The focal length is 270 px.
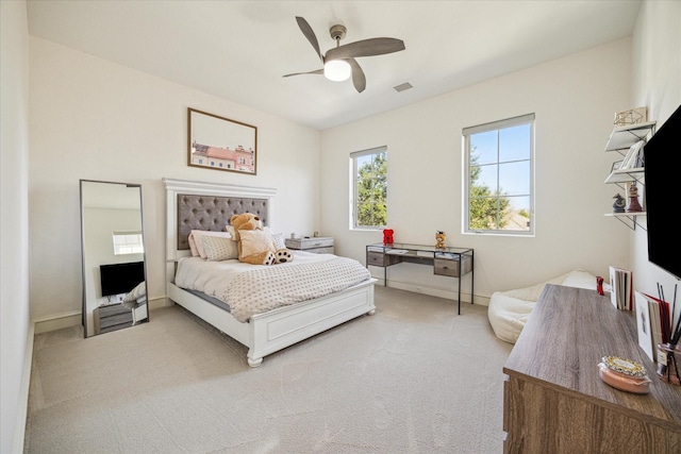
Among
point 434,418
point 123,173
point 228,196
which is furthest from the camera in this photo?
point 228,196

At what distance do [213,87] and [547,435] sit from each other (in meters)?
4.31

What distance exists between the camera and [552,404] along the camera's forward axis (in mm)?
888

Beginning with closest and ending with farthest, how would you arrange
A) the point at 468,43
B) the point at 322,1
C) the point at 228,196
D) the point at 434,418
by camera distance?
the point at 434,418, the point at 322,1, the point at 468,43, the point at 228,196

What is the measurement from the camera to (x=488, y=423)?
1.48 metres

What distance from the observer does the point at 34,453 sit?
1.28 meters

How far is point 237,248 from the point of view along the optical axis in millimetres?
3191

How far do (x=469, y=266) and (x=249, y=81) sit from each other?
11.7 feet

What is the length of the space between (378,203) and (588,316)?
3.25 meters

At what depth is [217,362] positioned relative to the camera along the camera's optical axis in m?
2.11

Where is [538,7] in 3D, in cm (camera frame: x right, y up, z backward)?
(158, 175, -217)

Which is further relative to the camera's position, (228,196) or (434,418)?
(228,196)

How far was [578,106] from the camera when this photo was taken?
278cm

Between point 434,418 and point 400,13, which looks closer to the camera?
point 434,418

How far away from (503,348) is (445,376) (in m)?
0.74

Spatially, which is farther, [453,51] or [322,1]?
[453,51]

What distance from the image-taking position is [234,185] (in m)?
3.93

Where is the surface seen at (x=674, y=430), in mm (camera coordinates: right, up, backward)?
(885, -539, -721)

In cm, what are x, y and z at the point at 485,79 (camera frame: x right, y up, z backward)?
(177, 180, -331)

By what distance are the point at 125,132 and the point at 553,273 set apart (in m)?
5.01

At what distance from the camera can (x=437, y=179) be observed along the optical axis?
377 centimetres

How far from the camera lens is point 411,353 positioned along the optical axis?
224cm

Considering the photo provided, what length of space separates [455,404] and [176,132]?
4038 mm
